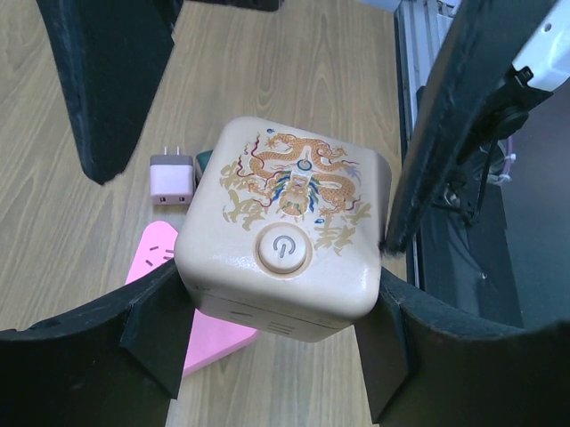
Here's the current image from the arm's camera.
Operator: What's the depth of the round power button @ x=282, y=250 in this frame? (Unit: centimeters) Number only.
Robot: 9.2
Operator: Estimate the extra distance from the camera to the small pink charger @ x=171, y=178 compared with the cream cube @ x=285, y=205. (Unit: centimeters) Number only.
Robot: 23.5
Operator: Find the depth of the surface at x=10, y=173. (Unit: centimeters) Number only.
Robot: 32.5
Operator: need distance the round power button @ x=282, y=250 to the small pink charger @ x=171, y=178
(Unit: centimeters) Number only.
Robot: 27.1
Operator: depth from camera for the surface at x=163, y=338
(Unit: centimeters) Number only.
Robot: 10.5
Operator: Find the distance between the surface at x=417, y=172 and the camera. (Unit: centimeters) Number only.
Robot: 8.2
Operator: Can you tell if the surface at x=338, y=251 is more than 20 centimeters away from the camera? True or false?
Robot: False.
